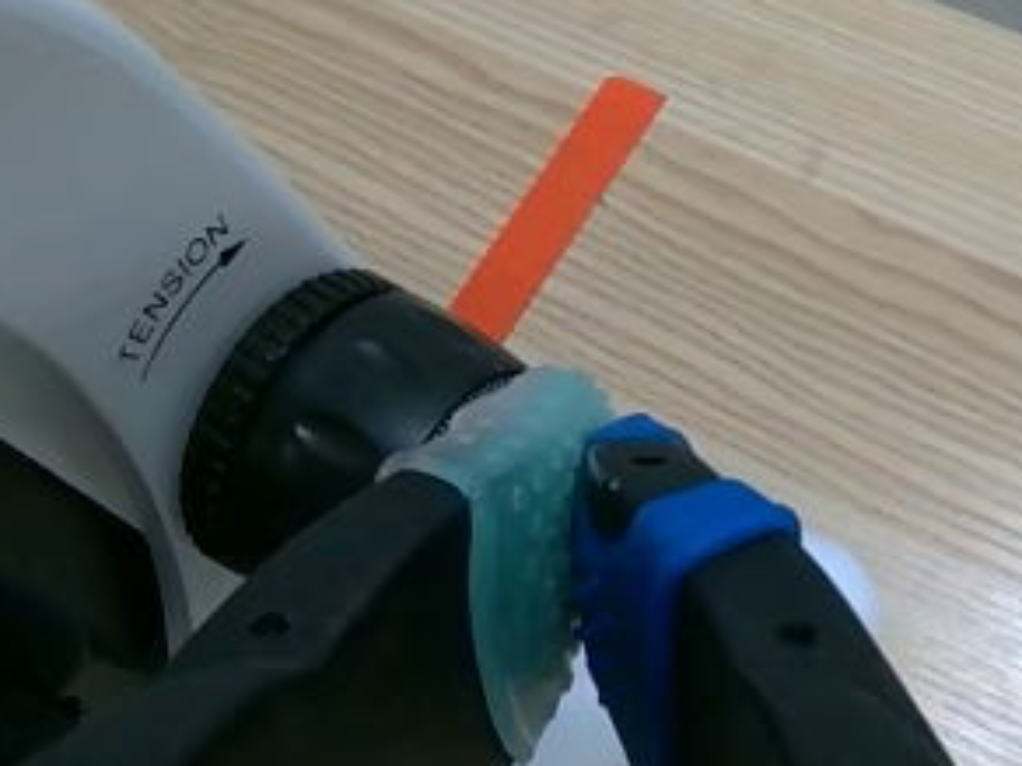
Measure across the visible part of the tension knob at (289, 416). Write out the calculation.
True size: about 4.9 cm
Opposite edges: (178, 498), (434, 309)
Apparent size = sqrt((434 - 178)^2 + (498 - 309)^2) = 318 px
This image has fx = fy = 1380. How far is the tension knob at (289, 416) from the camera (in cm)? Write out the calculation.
Distance from the camera = focal length * true size / apparent size = 1380 * 4.9 / 318 = 21.3 cm
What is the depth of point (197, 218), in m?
0.193
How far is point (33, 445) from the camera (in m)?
0.192
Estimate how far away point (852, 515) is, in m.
0.358
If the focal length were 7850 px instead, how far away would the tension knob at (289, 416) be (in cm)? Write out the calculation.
Distance from the camera = focal length * true size / apparent size = 7850 * 4.9 / 318 = 121.0 cm
